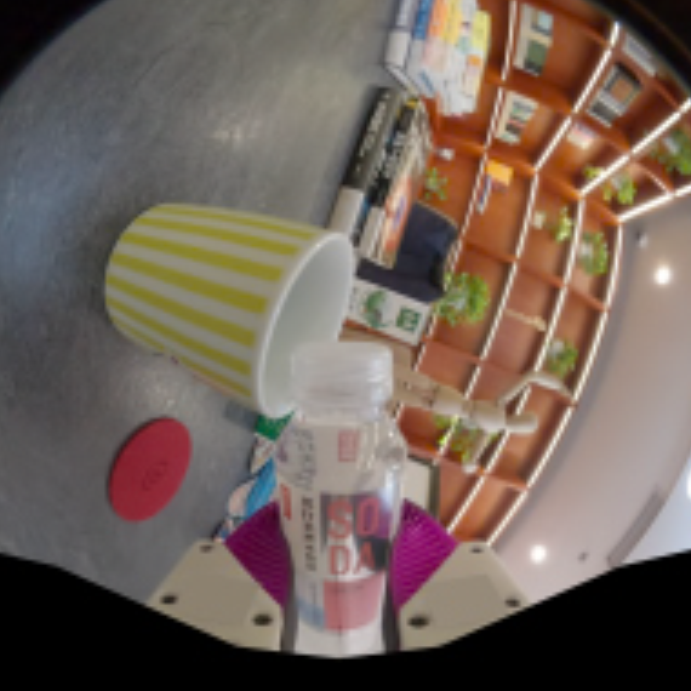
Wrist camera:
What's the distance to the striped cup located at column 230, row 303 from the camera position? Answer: 8.9 centimeters
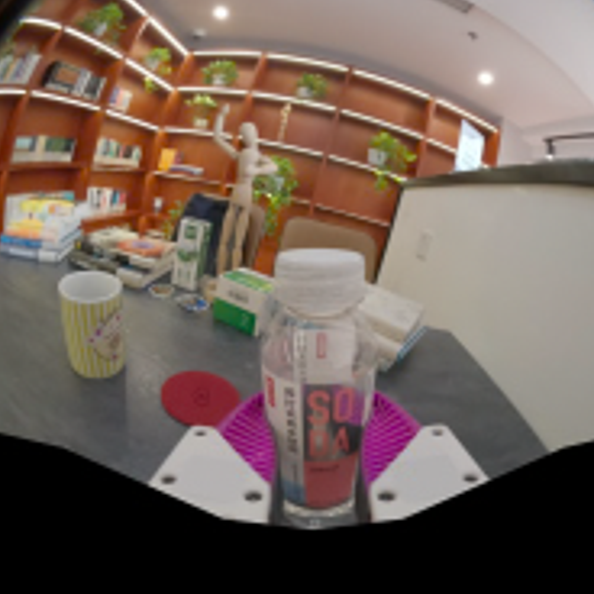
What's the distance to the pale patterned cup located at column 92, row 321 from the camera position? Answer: 21.3 centimeters
